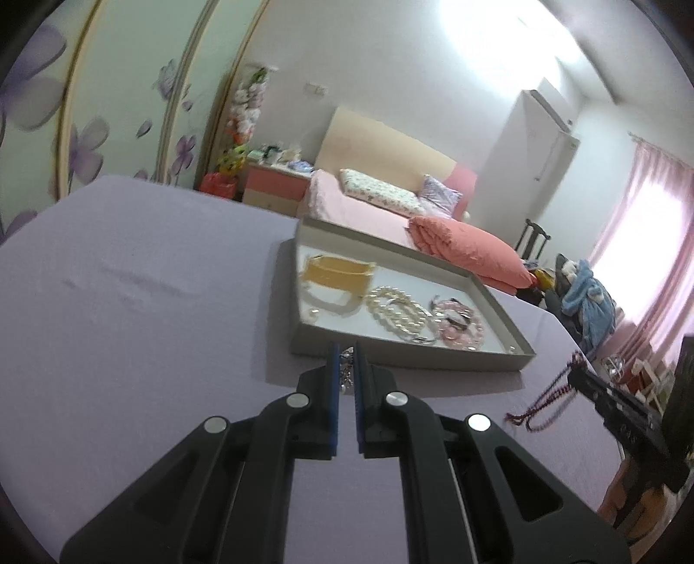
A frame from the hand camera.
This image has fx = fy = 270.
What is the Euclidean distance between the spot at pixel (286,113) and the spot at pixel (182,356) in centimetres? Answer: 214.1cm
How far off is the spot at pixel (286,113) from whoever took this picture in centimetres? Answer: 174.9cm
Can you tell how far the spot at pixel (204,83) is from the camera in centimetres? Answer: 109.9cm
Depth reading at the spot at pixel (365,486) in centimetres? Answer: 13.3cm
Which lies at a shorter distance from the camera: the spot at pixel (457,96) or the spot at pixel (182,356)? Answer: the spot at pixel (182,356)
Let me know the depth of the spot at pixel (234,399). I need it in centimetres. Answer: 15.2cm
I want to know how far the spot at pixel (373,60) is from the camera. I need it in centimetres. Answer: 156.1cm
